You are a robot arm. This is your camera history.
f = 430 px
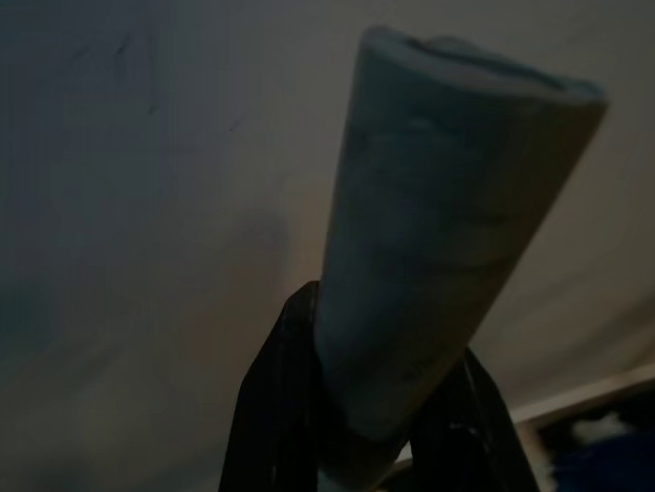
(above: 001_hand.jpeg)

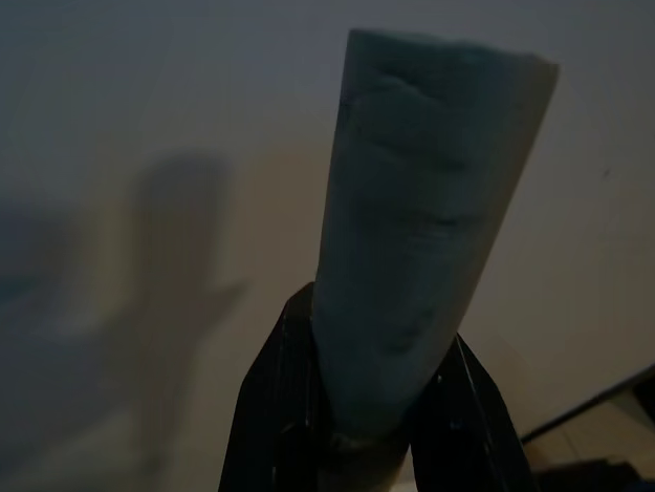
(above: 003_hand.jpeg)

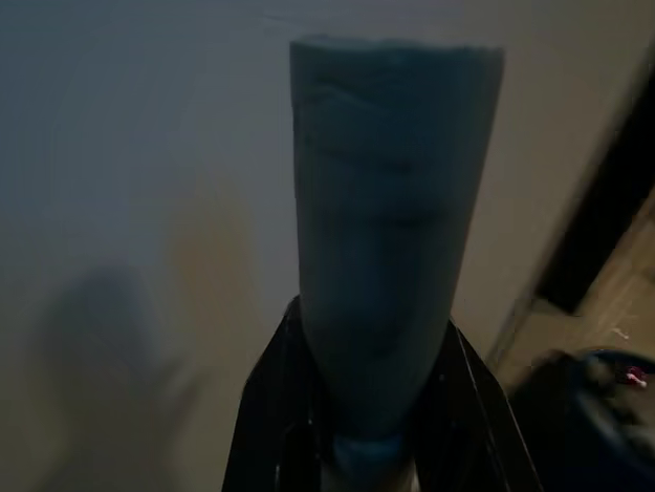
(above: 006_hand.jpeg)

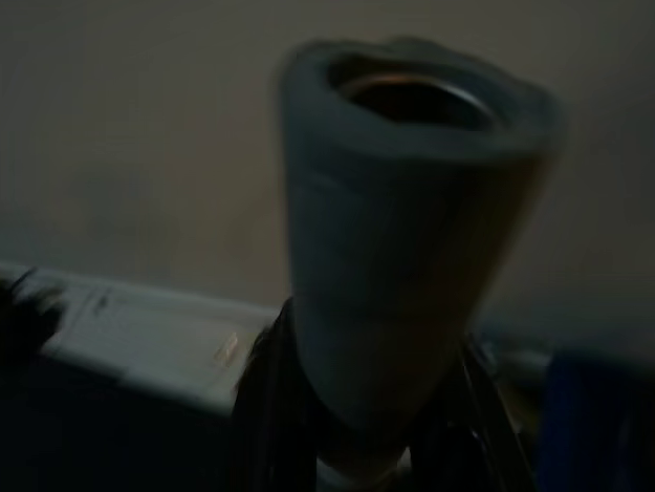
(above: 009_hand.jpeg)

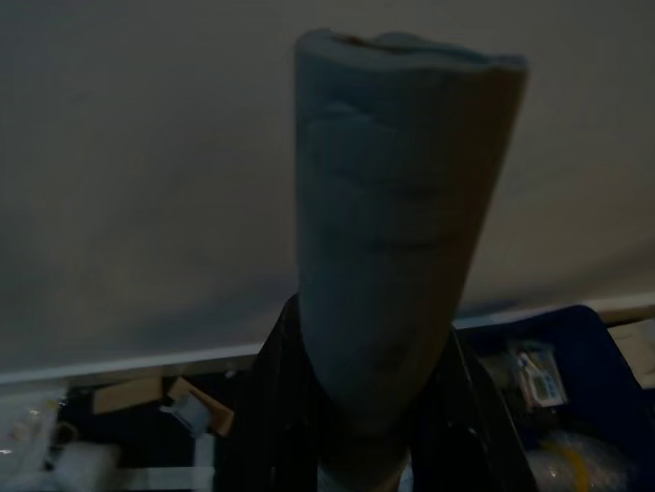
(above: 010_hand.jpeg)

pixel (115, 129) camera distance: 10.9 inches
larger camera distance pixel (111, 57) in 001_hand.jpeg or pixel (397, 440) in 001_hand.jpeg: pixel (111, 57) in 001_hand.jpeg
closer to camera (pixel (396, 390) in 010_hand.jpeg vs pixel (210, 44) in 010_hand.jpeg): pixel (396, 390) in 010_hand.jpeg
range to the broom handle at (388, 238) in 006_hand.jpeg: 2.2 inches
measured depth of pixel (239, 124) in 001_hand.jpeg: 8.6 inches
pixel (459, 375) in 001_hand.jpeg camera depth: 2.7 inches
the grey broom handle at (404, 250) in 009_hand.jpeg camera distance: 2.3 inches
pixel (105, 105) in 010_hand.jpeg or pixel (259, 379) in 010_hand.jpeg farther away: pixel (105, 105) in 010_hand.jpeg
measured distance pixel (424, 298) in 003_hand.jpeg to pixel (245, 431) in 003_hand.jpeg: 1.3 inches
